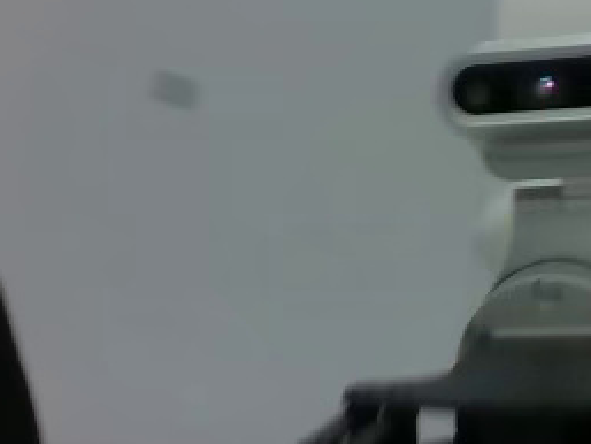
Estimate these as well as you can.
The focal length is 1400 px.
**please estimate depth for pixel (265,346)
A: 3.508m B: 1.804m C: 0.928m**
C

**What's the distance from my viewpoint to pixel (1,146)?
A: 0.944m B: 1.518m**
A

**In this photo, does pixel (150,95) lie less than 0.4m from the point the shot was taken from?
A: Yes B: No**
B

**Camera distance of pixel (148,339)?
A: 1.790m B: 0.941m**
B

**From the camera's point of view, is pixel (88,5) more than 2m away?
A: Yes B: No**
B

